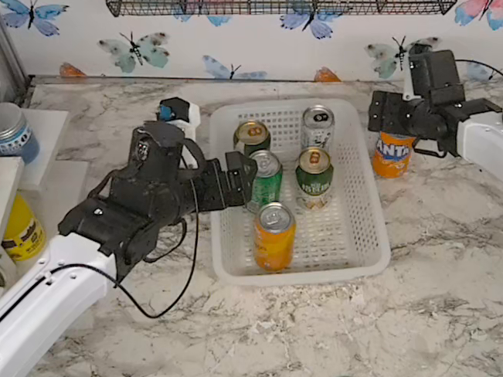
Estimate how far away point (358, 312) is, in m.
0.914
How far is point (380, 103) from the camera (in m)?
0.943
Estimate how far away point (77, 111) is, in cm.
118.5
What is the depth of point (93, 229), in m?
0.568
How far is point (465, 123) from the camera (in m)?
0.725
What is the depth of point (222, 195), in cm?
71.5
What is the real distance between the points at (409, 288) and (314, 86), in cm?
47.3
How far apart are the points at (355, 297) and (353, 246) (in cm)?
8.3
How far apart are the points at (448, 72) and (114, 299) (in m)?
0.617
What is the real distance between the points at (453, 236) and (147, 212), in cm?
59.7
